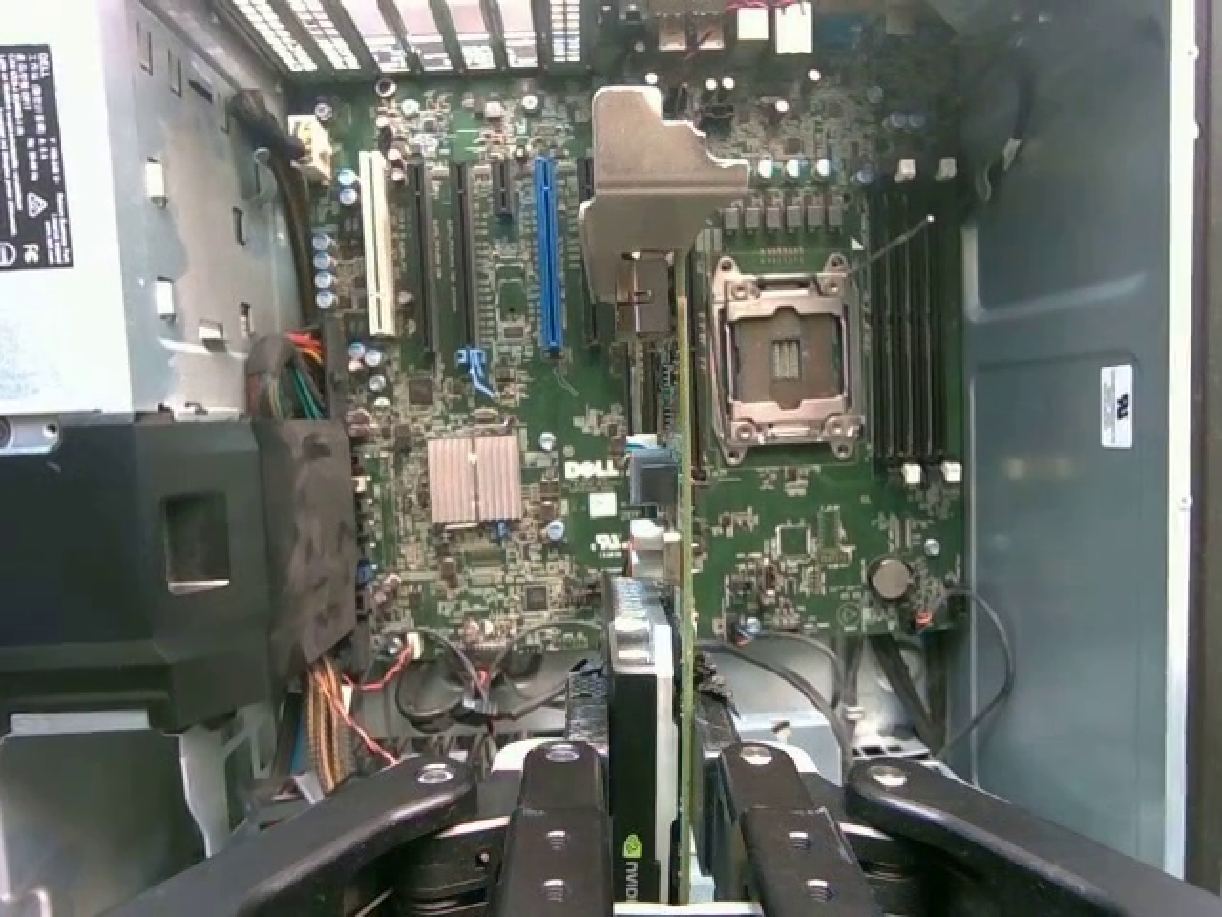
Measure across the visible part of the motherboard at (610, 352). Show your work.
Physical size: about 30.6 cm
Endpoints: (339, 370), (957, 329)
Apparent size = sqrt((957 - 339)^2 + (370 - 329)^2) = 619 px
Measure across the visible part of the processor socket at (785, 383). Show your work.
Physical size: about 8.3 cm
Endpoints: (782, 275), (788, 443)
Apparent size = sqrt((788 - 782)^2 + (443 - 275)^2) = 168 px
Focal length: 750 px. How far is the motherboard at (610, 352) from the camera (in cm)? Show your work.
Distance = focal length * physical size / apparent size = 750 * 30.6 / 619 = 37.1 cm
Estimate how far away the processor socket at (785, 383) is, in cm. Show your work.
Distance = focal length * physical size / apparent size = 750 * 8.3 / 168 = 37.1 cm
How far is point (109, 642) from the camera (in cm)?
22.9
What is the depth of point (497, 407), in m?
0.372
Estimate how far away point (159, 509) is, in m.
0.229
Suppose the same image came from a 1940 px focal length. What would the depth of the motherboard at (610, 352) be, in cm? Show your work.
Distance = focal length * physical size / apparent size = 1940 * 30.6 / 619 = 95.9 cm
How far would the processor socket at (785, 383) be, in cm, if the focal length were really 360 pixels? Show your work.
Distance = focal length * physical size / apparent size = 360 * 8.3 / 168 = 17.8 cm
